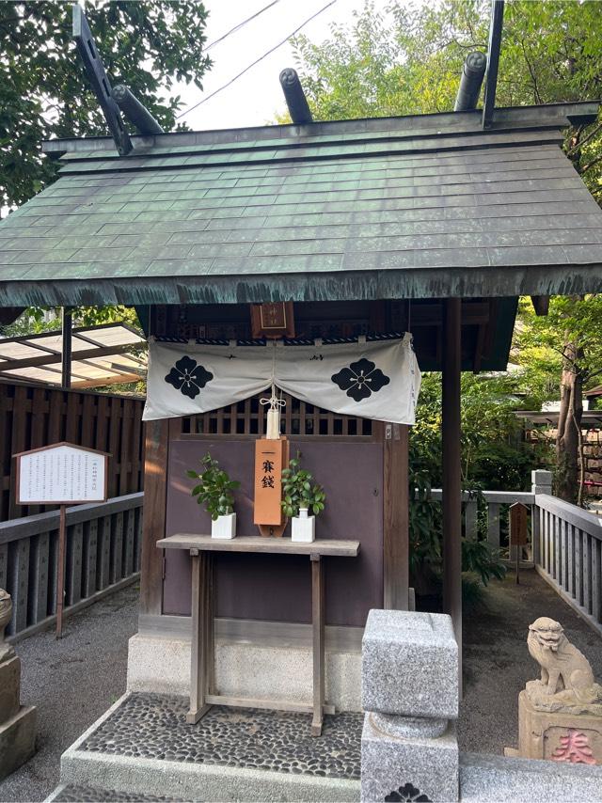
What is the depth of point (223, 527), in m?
4.41
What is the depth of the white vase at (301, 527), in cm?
434.0
